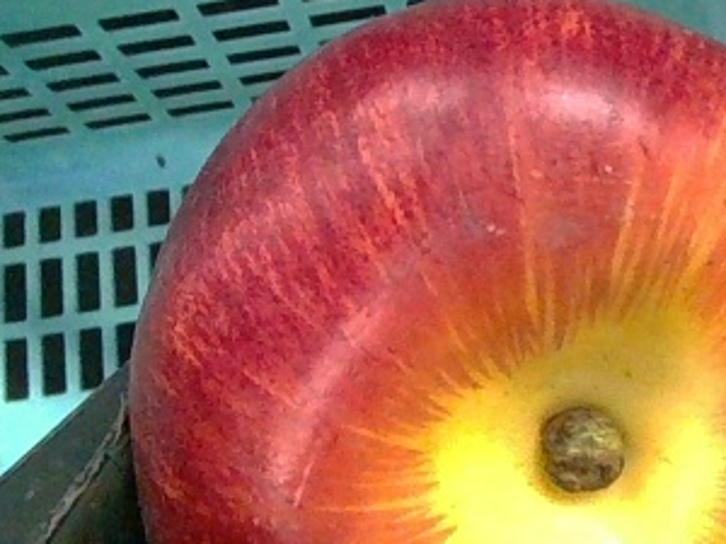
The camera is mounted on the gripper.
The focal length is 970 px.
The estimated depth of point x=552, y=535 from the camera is 3 inches.
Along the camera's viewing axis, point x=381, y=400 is 3 inches out.
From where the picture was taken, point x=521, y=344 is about 3 inches away.
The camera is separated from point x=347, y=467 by 3 inches.
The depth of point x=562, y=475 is 3 inches.
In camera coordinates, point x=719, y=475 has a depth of 3 inches.
